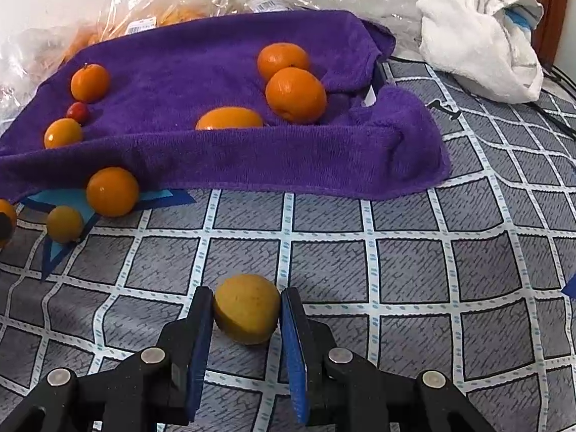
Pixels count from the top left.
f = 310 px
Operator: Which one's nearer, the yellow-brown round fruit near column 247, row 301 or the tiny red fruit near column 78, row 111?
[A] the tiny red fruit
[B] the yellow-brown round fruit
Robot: [B]
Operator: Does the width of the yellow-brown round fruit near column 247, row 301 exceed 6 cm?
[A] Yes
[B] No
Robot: [B]
